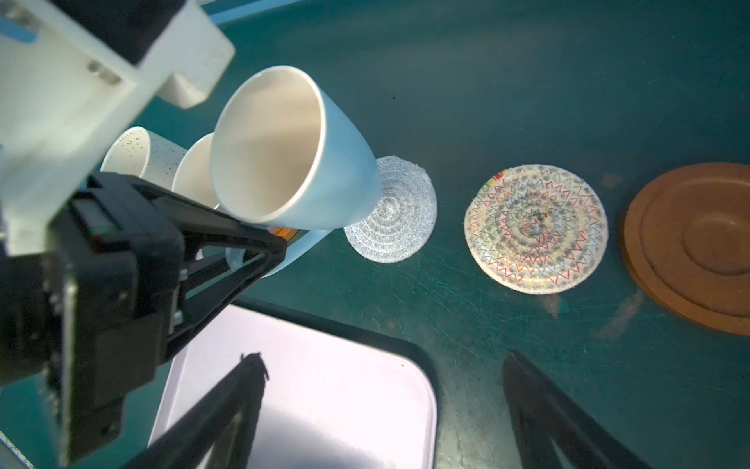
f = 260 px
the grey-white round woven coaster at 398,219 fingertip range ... 18 cm
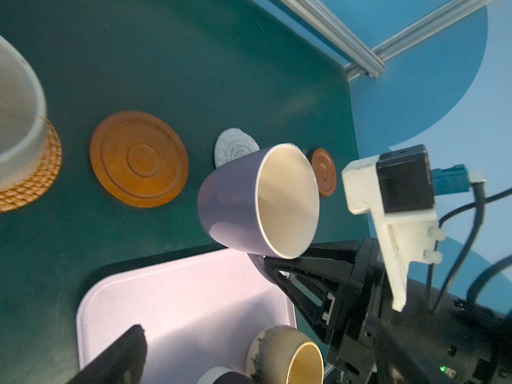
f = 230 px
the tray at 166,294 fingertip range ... 22 cm
